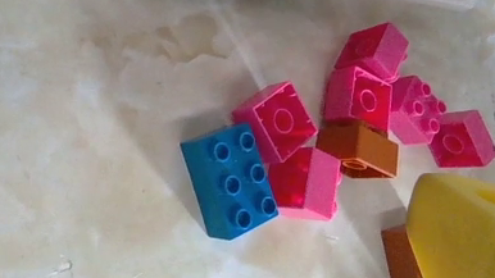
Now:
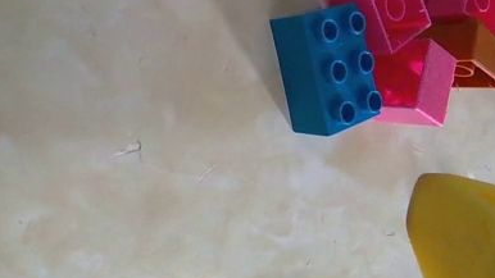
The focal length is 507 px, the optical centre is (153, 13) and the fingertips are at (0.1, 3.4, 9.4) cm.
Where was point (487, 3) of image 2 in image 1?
[374, 103]
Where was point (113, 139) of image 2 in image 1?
[47, 261]
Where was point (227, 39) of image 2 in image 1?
[142, 164]
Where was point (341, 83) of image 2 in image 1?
[236, 195]
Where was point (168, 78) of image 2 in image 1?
[93, 205]
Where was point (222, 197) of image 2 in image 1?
out of view
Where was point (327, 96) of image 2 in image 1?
[226, 207]
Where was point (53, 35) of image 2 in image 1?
out of view
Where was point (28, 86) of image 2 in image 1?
out of view
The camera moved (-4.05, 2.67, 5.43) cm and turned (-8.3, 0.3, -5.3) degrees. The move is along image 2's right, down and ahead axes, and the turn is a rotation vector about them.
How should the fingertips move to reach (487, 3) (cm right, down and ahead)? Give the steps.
In image 1: (374, 103)
Lens distortion: small
With the camera's turn undone = (374, 103) rotated by (8.3, -0.3, 5.3) degrees = (361, 48)
Shift in x = 361 - 487 = -126 px
Pixels from centre = 361 - 153 = 208 px
Depth = (focal length * move right - pixels from centre * move ahead) / shift = (507 * (-4.05) - 208 * 5.43) / (-126) = (-2053.35 - 1129.44) / (-126) = -3182.79 / (-126) = 25.3 cm
Right of the camera: about 17.0 cm
Down from the camera: about -0.5 cm
From the fingertips = (right, down, depth) - fingertips = (17.0, -0.5, 25.3) - (0.1, 3.4, 9.4) = (16.9, -3.9, 15.9) cm
If I closed now, would that point be between the fingertips? no
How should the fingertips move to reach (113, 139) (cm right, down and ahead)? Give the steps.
In image 1: (47, 261)
Lens distortion: small
With the camera's turn undone = (47, 261) rotated by (8.3, -0.3, 5.3) degrees = (32, 166)
Shift in x = 32 - 113 = -81 px
Pixels from centre = 32 - 153 = -121 px
Depth = (focal length * move right - pixels from centre * move ahead) / shift = (507 * (-4.05) - (-121) * 5.43) / (-81) = (-2053.35 - (-657.03)) / (-81) = -1396.32 / (-81) = 17.2 cm
Right of the camera = (x - centre x) * depth / focal length = (113 - 153) * 17.2 / 507 = -1.4 cm
Down from the camera = (y - centre y) * depth / focal length = (139 - 13) * 17.2 / 507 = 4.3 cm
From the fingertips = (right, down, depth) - fingertips = (-1.4, 4.3, 17.2) - (0.1, 3.4, 9.4) = (-1.5, 0.9, 7.8) cm
If I closed now, would that point be between the fingertips? no
